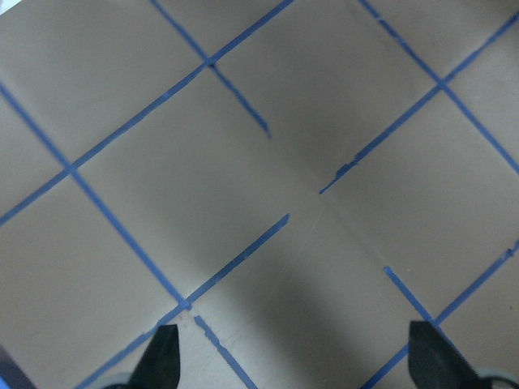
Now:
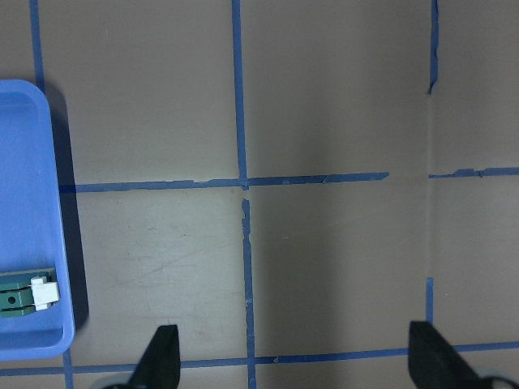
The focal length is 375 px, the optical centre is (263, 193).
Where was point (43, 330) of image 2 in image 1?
out of view
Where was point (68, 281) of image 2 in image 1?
out of view
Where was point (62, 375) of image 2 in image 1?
out of view
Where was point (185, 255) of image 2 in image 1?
hidden
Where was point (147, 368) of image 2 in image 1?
on the gripper
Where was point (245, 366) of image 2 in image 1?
out of view
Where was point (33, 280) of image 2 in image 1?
out of view
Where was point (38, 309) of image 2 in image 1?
out of view
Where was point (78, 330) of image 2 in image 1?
out of view
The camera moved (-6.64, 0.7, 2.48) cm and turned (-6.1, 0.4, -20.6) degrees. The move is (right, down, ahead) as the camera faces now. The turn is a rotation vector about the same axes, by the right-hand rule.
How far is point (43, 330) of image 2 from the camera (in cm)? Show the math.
In image 1: out of view, so can't triangulate
Depth by eye ≈ 48.4 cm
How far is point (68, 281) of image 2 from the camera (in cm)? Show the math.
In image 1: out of view, so can't triangulate
Depth by eye ≈ 45.7 cm
